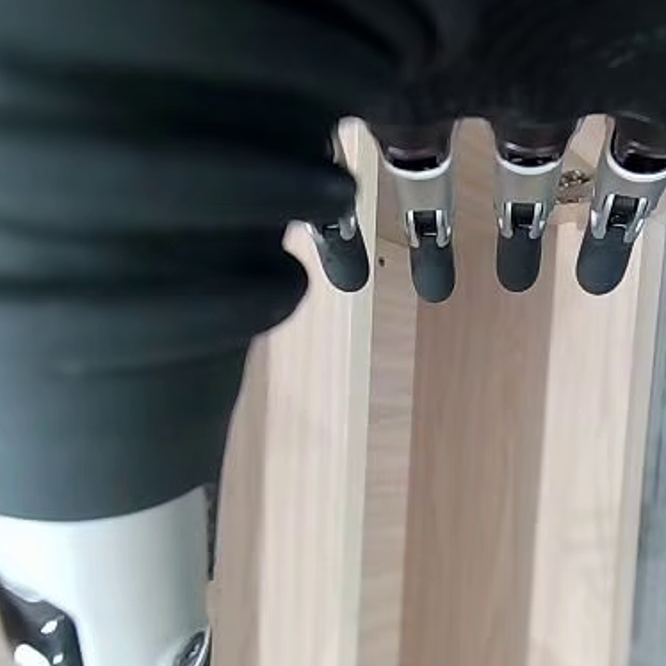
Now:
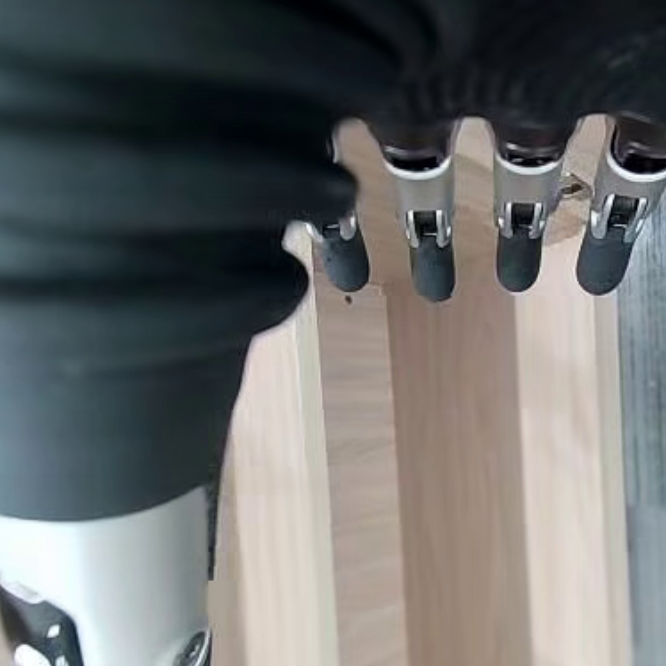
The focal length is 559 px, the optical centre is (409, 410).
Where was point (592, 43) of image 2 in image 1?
on the gripper
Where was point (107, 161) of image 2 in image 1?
on the gripper
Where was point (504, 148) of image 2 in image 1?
on the gripper
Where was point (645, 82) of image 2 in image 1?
on the gripper
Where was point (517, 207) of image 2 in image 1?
on the gripper
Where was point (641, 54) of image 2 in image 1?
on the gripper
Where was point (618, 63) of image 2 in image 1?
on the gripper
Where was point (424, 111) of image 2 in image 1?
on the gripper
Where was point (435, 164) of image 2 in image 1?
on the gripper
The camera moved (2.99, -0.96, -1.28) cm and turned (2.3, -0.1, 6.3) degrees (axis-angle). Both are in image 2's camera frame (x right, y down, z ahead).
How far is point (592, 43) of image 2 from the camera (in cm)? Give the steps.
Match in image 1: it moves with the camera, so can't triangulate
Depth ≈ 6.3 cm
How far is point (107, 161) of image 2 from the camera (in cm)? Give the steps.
Match in image 1: it moves with the camera, so can't triangulate
Depth ≈ 4.3 cm
